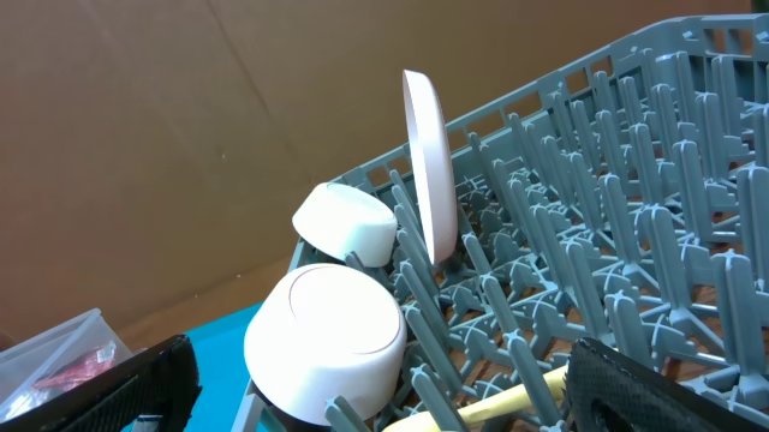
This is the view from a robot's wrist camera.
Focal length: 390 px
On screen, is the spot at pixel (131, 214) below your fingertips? No.
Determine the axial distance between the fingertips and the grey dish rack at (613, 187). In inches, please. Roughly 7.2 in ahead of the tips.
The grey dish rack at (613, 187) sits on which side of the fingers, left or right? right
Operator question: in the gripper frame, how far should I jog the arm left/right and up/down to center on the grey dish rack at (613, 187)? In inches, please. Move 6.3 in right and 1.0 in down.
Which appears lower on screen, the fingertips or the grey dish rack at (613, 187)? In the camera image, the fingertips appear lower than the grey dish rack at (613, 187).
